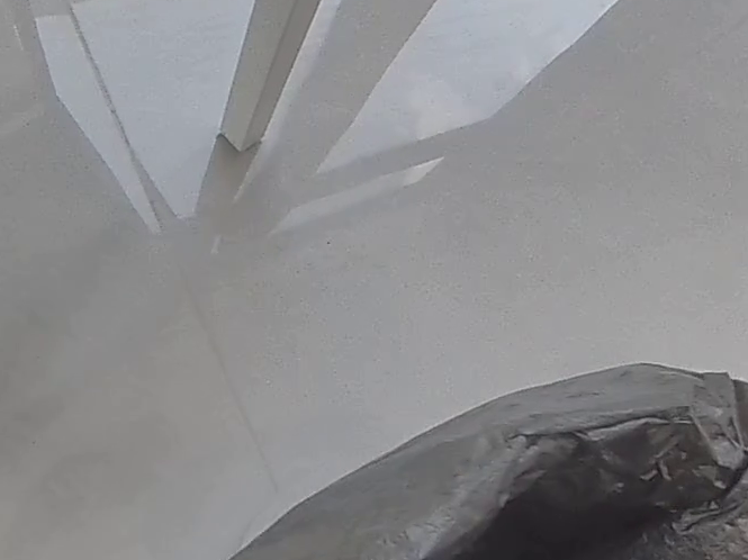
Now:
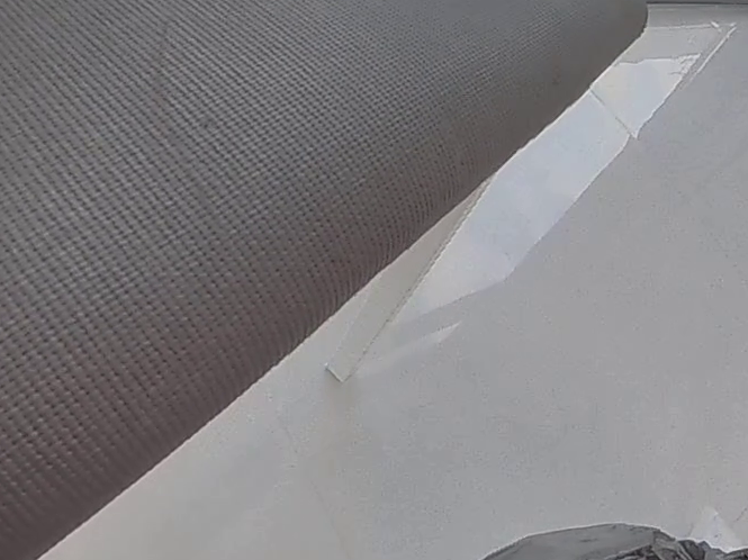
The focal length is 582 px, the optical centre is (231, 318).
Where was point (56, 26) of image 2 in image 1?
out of view
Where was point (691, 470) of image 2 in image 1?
[690, 331]
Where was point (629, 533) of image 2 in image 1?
[652, 383]
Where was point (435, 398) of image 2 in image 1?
[370, 187]
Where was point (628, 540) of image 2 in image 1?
[649, 393]
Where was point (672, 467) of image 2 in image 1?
[669, 322]
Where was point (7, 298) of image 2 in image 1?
out of view
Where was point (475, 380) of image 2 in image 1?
[427, 171]
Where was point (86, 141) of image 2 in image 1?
out of view
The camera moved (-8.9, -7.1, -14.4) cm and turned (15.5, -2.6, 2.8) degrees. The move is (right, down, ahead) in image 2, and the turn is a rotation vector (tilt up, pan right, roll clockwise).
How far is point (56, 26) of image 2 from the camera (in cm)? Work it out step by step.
Match in image 1: out of view, so can't triangulate
Depth ~ 12.3 cm
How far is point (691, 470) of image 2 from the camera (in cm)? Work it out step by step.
Match in image 1: (690, 331)
Lens distortion: too large to triangulate
Depth ~ 57.8 cm
